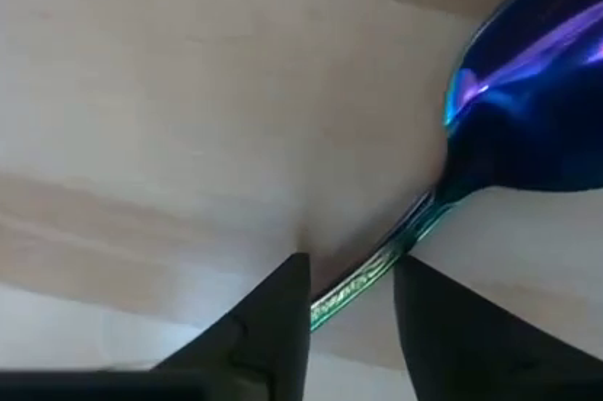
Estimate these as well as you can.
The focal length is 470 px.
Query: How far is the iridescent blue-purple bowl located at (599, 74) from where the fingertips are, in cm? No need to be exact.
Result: The iridescent blue-purple bowl located at (599, 74) lies roughly 6 cm from the fingertips.
